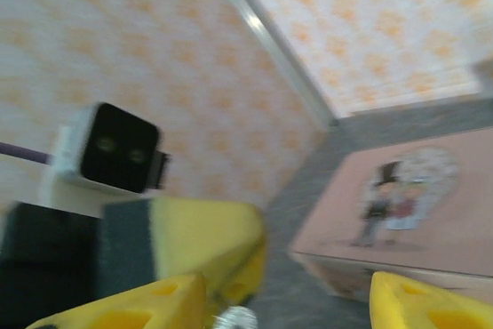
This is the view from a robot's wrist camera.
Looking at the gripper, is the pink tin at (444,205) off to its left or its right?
Right.

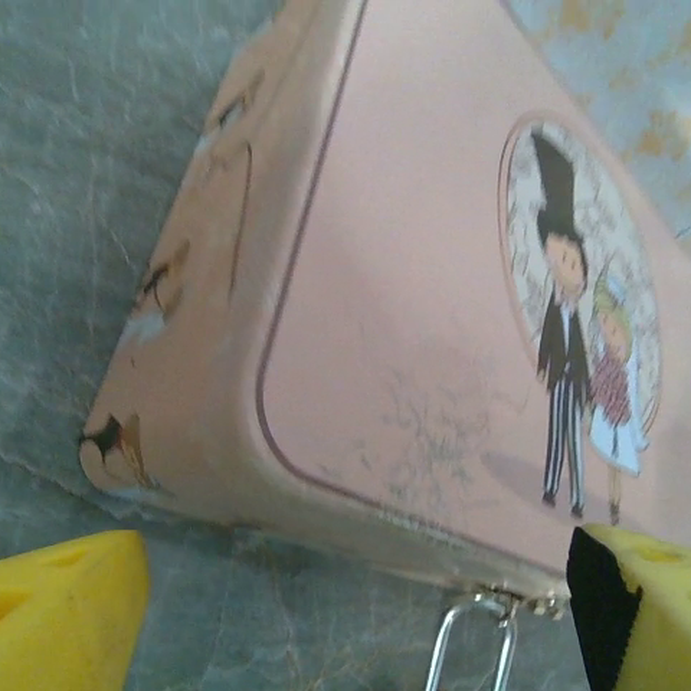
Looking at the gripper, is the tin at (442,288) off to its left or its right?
Right.

